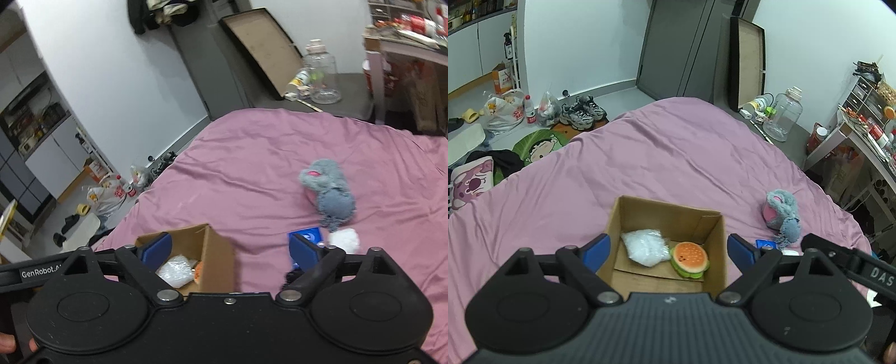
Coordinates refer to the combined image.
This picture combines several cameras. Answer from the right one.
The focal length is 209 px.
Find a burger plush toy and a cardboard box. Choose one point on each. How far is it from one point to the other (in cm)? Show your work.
Burger plush toy: at (690, 259), depth ~ 29.7 cm
Cardboard box: at (715, 244), depth ~ 28.8 cm
Offset across the image ~ 4.4 cm
Depth offset = 29.7 - 28.8 = 0.9 cm
Total distance = sqrt(offset across the image**2 + depth offset**2) = sqrt(4.4**2 + 0.9**2) = 4.5 cm
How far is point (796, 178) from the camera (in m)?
0.533
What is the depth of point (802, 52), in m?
0.714
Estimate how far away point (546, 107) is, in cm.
103.5
